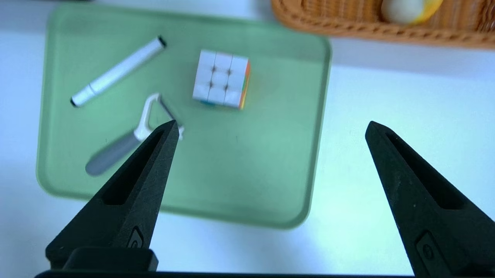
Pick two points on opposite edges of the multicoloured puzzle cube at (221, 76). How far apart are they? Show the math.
True size: about 5.8 cm
Edge pixels: (217, 104), (226, 53)
Size in the image = sqrt((226 - 217)^2 + (104 - 53)^2) = 52 px
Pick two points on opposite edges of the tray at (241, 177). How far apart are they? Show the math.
True size: about 39.1 cm
Edge pixels: (42, 96), (319, 131)
Size in the image = sqrt((319 - 42)^2 + (131 - 96)^2) = 279 px
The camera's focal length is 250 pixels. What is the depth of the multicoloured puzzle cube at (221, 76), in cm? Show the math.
Depth = focal length * true size / size in the image = 250 * 5.8 / 52 = 27.9 cm
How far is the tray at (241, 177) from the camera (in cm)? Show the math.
Depth = focal length * true size / size in the image = 250 * 39.1 / 279 = 35.0 cm
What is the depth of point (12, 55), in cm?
35.2
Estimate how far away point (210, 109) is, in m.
0.341
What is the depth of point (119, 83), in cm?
34.5
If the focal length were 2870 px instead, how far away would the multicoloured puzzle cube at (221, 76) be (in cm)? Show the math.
Depth = focal length * true size / size in the image = 2870 * 5.8 / 52 = 320.1 cm
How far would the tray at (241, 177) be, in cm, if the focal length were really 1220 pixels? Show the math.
Depth = focal length * true size / size in the image = 1220 * 39.1 / 279 = 171.0 cm
